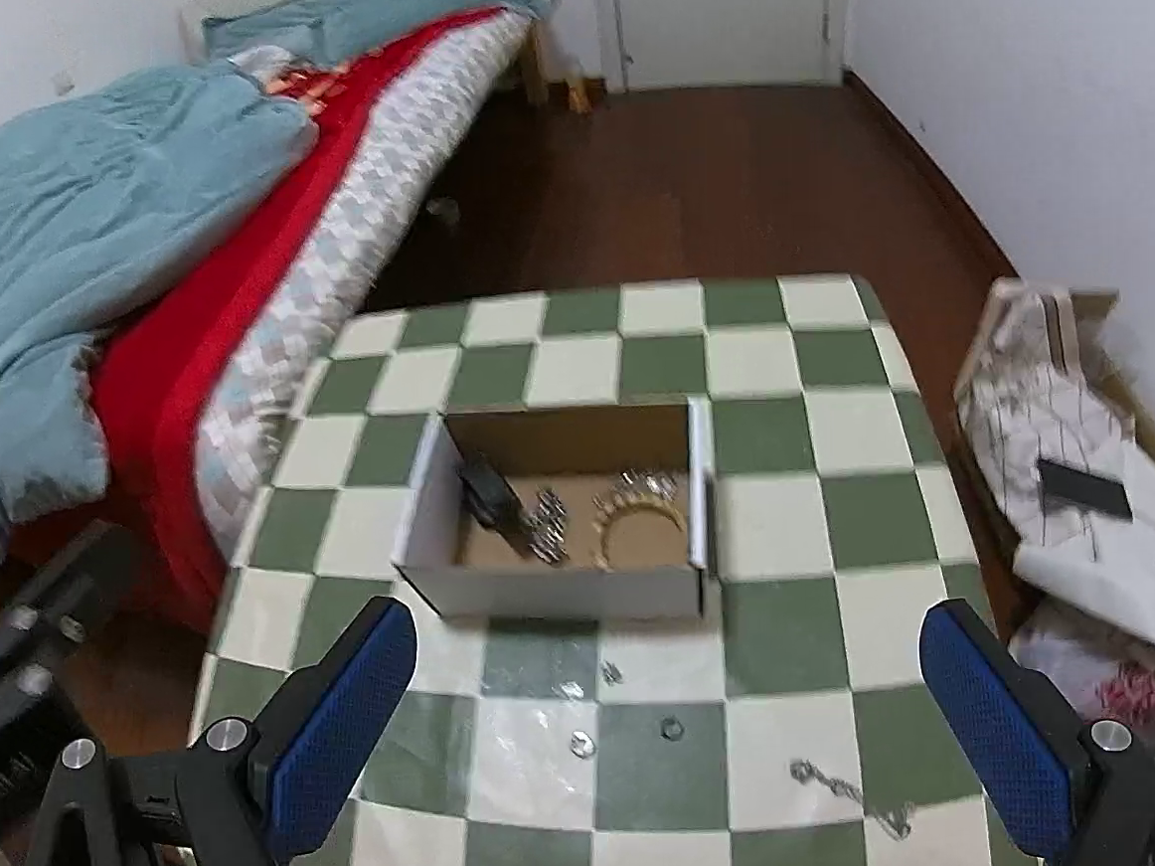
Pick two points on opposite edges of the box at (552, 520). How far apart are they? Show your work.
Actual span ≈ 13.8 cm
Opposite edges: (548, 408), (557, 617)
Apparent span = √((557 − 548)² + (617 − 408)²) = 209 px
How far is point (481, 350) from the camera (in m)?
0.55
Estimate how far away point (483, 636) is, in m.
0.37
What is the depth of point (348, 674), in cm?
8.1
